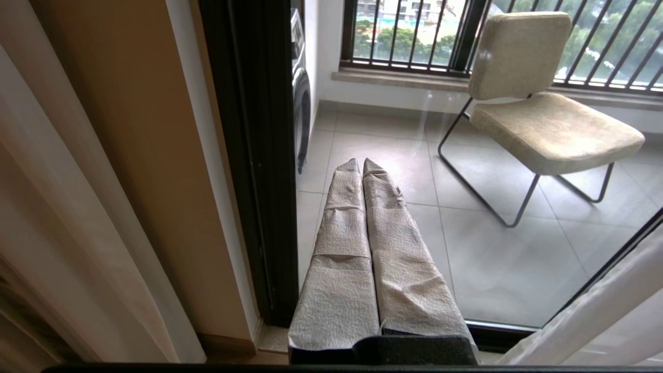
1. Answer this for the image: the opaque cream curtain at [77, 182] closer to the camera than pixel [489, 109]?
Yes
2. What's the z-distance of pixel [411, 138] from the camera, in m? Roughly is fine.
It's 2.00 m away.
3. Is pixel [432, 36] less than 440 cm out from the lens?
Yes
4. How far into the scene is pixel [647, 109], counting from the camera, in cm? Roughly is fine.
203 cm or so.
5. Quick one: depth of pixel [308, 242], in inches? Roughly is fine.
Maybe 58 in.
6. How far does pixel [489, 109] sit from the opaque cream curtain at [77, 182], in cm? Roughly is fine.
Roughly 164 cm.
